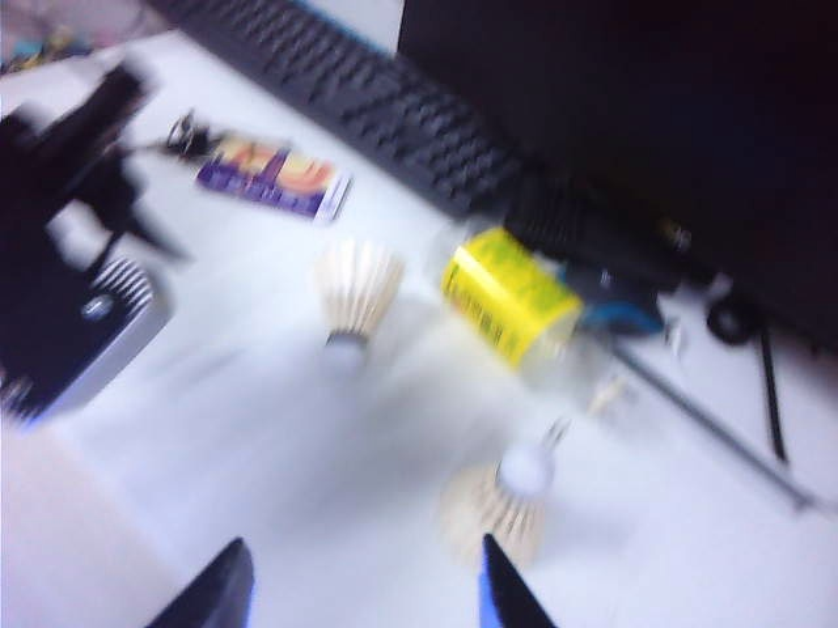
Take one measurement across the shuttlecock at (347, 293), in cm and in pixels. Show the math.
Physical size ≈ 6.4 cm
Edges: (329, 330), (373, 243)
Size in the image = √((373 - 329)² + (330 - 243)²) = 97 px
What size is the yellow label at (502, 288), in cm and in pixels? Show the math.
Physical size ≈ 8.2 cm
Edges: (460, 246), (544, 330)
Size in the image = √((544 - 460)² + (330 - 246)²) = 119 px
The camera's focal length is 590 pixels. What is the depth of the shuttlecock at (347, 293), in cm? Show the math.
Distance from the camera = focal length · physical size / size in the image = 590 · 6.4 / 97 = 38.9 cm
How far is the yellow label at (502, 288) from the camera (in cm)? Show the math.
Distance from the camera = focal length · physical size / size in the image = 590 · 8.2 / 119 = 40.7 cm
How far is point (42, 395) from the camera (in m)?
0.211
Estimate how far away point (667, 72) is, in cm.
35.6
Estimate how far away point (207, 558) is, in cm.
30.8
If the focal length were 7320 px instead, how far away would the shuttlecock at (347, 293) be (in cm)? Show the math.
Distance from the camera = focal length · physical size / size in the image = 7320 · 6.4 / 97 = 483.0 cm
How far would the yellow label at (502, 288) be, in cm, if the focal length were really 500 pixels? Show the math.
Distance from the camera = focal length · physical size / size in the image = 500 · 8.2 / 119 = 34.5 cm
